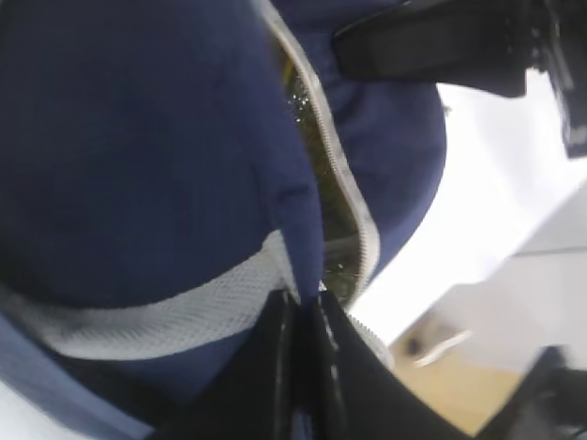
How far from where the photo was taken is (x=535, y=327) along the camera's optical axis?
45.65 inches

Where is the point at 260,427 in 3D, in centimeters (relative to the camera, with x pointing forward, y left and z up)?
(6.4, 0.5, -2.8)

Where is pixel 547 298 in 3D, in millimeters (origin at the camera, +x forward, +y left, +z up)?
(1081, -585, -181)

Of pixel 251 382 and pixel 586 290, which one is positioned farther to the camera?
pixel 586 290

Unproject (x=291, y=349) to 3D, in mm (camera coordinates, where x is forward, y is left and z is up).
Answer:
(93, 0, -26)

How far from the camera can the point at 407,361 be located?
1382mm

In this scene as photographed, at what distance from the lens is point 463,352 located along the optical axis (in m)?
1.37

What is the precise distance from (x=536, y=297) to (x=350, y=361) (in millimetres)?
1170

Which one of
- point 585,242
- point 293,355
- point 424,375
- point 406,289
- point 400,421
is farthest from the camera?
point 424,375

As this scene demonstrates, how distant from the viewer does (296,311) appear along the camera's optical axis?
10.6 centimetres

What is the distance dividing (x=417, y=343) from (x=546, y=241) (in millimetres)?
556

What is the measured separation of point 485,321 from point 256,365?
51.58 inches

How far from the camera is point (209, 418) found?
6.7cm

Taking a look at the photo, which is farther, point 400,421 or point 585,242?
point 585,242

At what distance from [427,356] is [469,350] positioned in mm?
125

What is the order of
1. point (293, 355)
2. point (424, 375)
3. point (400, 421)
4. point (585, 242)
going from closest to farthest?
point (400, 421)
point (293, 355)
point (585, 242)
point (424, 375)

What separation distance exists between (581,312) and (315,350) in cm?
115.9

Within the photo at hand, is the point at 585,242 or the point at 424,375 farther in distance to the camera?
the point at 424,375

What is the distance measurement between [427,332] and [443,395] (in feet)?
0.68

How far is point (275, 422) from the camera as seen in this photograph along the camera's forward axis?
6.6cm

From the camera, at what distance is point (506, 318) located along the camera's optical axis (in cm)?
120.3

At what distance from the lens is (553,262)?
1011 millimetres

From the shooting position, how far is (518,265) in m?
1.08
